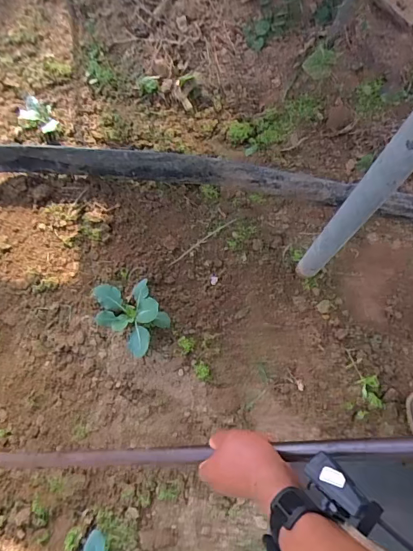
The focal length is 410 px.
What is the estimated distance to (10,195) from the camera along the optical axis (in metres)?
1.263

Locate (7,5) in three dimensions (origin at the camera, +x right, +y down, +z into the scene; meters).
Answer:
(-0.762, -1.036, 1.556)

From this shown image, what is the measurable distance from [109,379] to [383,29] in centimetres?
145.7

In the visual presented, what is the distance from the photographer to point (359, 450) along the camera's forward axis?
0.463 metres

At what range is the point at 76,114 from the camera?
4.521 feet

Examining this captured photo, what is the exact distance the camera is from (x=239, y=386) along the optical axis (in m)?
1.089

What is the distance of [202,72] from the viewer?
54.81 inches

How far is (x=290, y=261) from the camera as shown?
121.0cm

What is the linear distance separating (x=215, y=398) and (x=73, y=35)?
133.8 centimetres

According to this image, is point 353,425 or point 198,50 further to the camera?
point 198,50

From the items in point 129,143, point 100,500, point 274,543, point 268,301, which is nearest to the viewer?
point 274,543

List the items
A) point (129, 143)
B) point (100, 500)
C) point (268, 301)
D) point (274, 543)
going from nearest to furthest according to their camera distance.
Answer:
point (274, 543)
point (100, 500)
point (268, 301)
point (129, 143)

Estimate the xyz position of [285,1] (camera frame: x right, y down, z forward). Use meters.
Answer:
(0.272, -0.945, 1.397)

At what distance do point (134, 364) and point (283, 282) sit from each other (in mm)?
488

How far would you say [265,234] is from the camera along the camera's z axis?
124.7 centimetres

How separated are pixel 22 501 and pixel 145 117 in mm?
1162

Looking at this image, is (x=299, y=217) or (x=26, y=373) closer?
(x=26, y=373)

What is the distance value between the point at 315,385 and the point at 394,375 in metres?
0.223

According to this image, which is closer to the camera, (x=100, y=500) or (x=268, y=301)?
(x=100, y=500)

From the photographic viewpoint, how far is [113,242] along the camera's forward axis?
1.224 metres

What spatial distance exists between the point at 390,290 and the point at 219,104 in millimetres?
822

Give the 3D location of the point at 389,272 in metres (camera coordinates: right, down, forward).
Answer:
(0.547, -0.010, 1.215)

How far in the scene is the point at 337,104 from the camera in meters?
1.355
